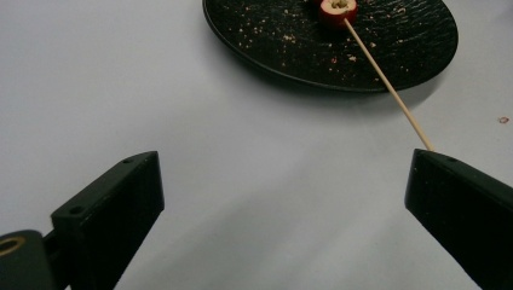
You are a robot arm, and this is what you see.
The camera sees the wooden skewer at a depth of 17.4 cm.
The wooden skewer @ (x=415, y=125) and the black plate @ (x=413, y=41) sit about 8.2 cm from each other.
